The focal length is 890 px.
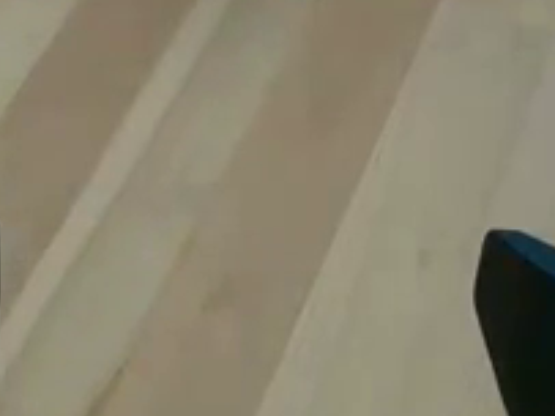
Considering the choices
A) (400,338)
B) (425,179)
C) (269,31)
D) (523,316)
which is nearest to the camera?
(523,316)

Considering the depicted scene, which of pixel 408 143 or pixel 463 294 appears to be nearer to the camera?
pixel 463 294

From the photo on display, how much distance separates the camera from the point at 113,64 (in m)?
0.364

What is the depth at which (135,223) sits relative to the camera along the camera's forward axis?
33.6cm

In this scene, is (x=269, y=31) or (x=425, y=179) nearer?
(x=425, y=179)

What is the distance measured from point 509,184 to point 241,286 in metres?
0.108

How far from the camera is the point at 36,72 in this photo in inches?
14.25

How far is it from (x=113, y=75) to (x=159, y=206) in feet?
0.209

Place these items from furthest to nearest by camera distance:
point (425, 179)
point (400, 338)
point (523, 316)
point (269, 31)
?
point (269, 31) → point (425, 179) → point (400, 338) → point (523, 316)

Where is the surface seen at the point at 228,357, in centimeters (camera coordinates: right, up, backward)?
(-1.8, -5.1, -31.6)

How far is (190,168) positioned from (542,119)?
13.8cm

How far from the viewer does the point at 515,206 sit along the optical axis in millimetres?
342

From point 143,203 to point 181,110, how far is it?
0.043 meters

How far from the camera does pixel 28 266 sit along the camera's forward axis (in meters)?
0.327

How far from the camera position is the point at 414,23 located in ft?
1.228

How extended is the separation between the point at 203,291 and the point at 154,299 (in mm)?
18

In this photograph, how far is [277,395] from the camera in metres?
0.311

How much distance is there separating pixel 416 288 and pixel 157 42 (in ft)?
0.477

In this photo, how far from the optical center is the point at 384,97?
0.360 meters

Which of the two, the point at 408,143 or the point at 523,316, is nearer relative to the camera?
the point at 523,316

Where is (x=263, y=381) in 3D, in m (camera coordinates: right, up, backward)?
(-0.006, -0.059, -0.313)

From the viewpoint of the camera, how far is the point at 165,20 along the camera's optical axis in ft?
1.224

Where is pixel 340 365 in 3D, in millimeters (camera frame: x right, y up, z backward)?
(20, -53, -317)
